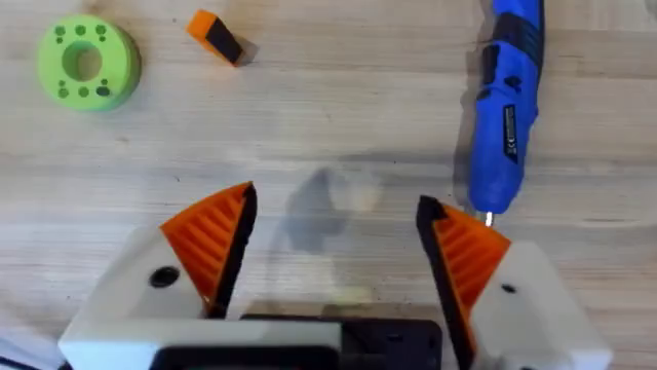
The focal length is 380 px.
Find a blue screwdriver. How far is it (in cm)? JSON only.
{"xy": [509, 103], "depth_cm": 32.4}
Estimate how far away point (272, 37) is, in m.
0.365
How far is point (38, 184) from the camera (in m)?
0.372
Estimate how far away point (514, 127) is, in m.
0.324
